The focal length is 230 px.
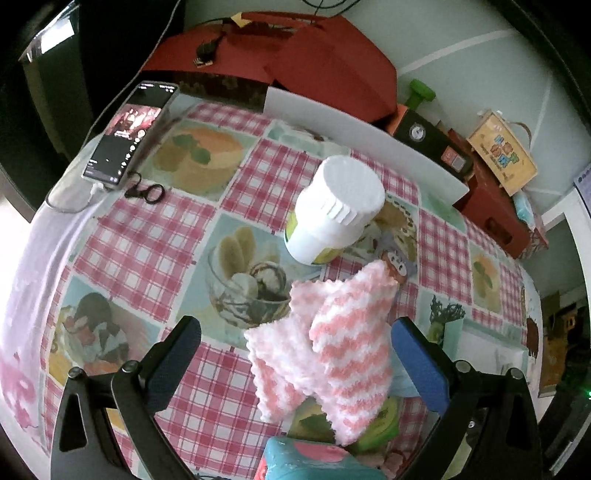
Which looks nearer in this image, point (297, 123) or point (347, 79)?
point (347, 79)

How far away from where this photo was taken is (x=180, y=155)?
0.228 m

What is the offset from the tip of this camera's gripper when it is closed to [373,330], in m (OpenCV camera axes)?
(0.056, 0.019, 0.016)

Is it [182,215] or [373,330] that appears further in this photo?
[182,215]

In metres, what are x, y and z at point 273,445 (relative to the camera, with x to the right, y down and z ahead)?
(-0.016, 0.148, 0.129)

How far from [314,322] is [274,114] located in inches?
12.97

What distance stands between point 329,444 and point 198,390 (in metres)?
0.121

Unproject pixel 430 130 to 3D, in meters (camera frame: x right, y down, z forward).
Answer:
(0.218, -0.198, 0.279)

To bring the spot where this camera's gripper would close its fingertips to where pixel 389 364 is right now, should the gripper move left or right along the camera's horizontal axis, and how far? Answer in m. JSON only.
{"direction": "right", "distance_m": 0.070}

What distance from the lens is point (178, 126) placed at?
24.4 centimetres

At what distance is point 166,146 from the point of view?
0.228m

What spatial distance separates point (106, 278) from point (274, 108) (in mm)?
336

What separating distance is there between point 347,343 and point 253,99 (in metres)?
0.503

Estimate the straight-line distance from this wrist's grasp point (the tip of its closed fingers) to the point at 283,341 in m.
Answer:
0.030

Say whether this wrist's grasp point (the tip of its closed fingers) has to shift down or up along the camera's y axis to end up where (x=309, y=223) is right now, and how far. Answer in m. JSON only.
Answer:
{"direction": "up", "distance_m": 0.057}

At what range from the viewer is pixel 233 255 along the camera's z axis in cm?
20.4

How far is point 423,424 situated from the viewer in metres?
0.173

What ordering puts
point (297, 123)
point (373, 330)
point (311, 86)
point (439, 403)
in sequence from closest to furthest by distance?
1. point (439, 403)
2. point (373, 330)
3. point (311, 86)
4. point (297, 123)

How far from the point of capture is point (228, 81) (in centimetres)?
37.7

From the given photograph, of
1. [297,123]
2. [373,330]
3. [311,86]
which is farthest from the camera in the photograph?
[297,123]

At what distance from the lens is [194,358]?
159 mm

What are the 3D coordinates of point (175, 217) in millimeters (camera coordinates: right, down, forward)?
(-118, -36, 201)

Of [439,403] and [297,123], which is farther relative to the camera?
[297,123]

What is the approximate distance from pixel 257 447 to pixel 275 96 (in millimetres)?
445

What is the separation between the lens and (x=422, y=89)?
1.238 feet

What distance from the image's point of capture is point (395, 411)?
0.155 meters

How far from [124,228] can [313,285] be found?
192 millimetres
